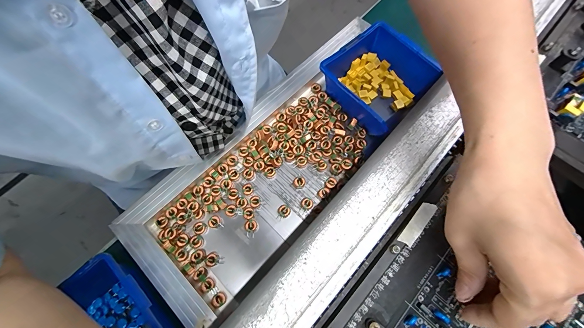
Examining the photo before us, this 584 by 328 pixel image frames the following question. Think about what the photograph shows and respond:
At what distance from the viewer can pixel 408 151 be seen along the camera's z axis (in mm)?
234

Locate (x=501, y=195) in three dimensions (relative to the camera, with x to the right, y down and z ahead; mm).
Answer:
(119, 18, 147)

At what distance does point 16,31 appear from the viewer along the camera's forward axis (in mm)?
125

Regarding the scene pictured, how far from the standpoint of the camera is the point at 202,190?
13.16 inches

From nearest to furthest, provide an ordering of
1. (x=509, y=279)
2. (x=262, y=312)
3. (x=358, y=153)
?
(x=509, y=279) → (x=262, y=312) → (x=358, y=153)

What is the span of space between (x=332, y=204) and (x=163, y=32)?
0.171 metres

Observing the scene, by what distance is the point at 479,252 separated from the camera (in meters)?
0.169

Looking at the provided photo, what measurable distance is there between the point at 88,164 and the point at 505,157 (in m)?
0.278

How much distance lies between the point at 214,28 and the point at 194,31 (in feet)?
0.052

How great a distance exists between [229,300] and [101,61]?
10.30 inches

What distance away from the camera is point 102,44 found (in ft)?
0.488

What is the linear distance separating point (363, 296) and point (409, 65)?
307 millimetres

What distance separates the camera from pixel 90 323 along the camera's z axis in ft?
0.670

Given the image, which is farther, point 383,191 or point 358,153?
point 358,153

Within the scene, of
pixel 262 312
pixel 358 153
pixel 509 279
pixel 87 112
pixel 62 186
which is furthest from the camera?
pixel 62 186

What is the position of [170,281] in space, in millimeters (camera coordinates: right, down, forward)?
(-135, 131, 287)

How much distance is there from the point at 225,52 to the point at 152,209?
0.754ft

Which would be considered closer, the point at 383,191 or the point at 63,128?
the point at 63,128

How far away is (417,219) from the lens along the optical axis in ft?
0.712

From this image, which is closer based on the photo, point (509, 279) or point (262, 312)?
point (509, 279)

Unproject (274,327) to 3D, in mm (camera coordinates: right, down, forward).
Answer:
(-13, 119, 188)

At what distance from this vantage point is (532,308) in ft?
0.443

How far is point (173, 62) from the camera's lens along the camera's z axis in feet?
0.544
